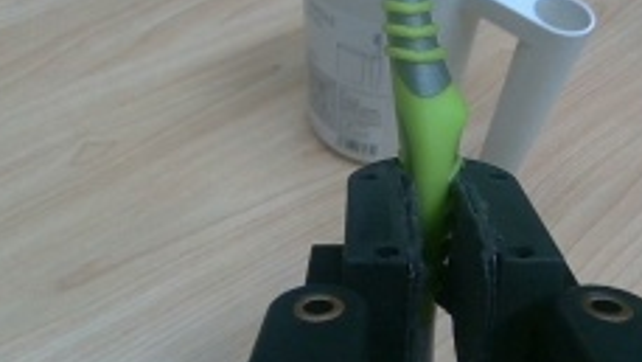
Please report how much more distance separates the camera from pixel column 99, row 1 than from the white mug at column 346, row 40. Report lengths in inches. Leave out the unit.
4.9
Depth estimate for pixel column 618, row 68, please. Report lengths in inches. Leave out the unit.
13.2
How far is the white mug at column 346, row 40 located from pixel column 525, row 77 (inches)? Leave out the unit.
2.7
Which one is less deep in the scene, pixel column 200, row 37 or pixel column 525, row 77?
pixel column 525, row 77
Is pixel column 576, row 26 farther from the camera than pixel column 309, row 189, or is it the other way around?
pixel column 309, row 189
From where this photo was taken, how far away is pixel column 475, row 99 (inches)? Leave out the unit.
12.5
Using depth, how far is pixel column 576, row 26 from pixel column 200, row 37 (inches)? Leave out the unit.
8.0
